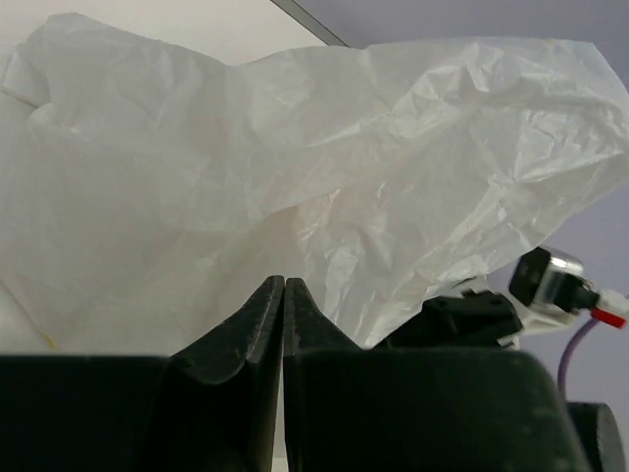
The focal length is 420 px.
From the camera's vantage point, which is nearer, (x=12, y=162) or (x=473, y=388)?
(x=473, y=388)

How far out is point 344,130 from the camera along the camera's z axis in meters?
0.174

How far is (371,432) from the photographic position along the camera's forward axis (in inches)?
1.24

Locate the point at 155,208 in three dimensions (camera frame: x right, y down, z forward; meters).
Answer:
(-0.079, -0.014, 0.206)

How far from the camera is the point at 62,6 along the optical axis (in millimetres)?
287

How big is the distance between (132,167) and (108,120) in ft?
0.117

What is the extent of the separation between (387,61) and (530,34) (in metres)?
0.527

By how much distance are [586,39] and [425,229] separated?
595mm

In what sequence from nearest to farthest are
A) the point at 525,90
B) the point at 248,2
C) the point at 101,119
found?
the point at 525,90, the point at 101,119, the point at 248,2

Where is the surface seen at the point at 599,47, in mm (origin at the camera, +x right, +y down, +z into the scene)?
(412, -272, 613)

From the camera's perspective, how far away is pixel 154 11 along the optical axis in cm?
34.9

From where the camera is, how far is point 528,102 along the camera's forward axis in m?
0.177

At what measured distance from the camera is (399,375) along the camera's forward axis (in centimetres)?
3.4

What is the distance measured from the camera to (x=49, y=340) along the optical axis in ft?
0.804

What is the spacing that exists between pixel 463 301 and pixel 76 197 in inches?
9.07

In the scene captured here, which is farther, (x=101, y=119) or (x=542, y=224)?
(x=101, y=119)

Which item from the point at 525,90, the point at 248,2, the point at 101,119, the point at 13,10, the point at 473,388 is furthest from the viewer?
the point at 248,2

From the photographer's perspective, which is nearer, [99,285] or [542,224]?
[542,224]

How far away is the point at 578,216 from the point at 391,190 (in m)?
0.790

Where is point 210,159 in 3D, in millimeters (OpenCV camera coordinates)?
(-49, -36, 194)

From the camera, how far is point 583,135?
6.99 inches

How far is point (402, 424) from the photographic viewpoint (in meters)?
0.032

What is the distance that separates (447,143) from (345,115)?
0.046 m
